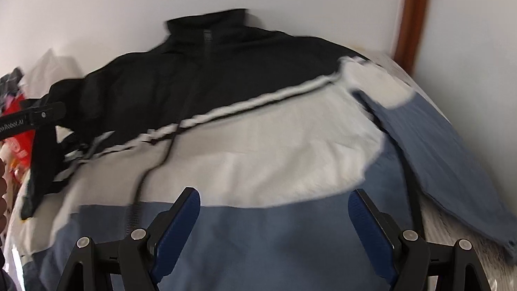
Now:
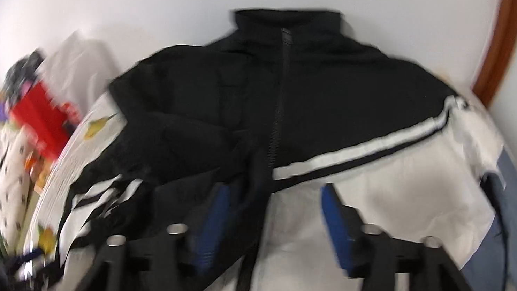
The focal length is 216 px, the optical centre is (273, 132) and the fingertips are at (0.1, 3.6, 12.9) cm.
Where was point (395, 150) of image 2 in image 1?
[283, 100]
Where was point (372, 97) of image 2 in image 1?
[270, 67]
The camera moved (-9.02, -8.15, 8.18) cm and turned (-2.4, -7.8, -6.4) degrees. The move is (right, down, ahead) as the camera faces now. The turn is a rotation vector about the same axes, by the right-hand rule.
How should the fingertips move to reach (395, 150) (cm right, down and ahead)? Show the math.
In image 1: (283, 100)
Lens distortion: too large to triangulate
Depth ≈ 24.2 cm
Right of the camera ≈ 15.6 cm
Down from the camera ≈ 2.3 cm
From the fingertips = (right, down, depth) - fingertips = (15.6, 2.3, 24.2) - (0.1, 3.6, 12.9) = (15.5, -1.3, 11.3) cm
Would the fingertips close on that exact spot? no
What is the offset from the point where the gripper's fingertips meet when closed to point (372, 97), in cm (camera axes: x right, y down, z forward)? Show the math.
In image 1: (270, 67)
Lens distortion: too large to triangulate
Depth ≈ 30.4 cm
Right of the camera ≈ 15.3 cm
Down from the camera ≈ -5.4 cm
From the fingertips = (right, down, depth) - fingertips = (15.3, -5.4, 30.4) - (0.1, 3.6, 12.9) = (15.2, -9.0, 17.5) cm
Would the fingertips close on that exact spot? no
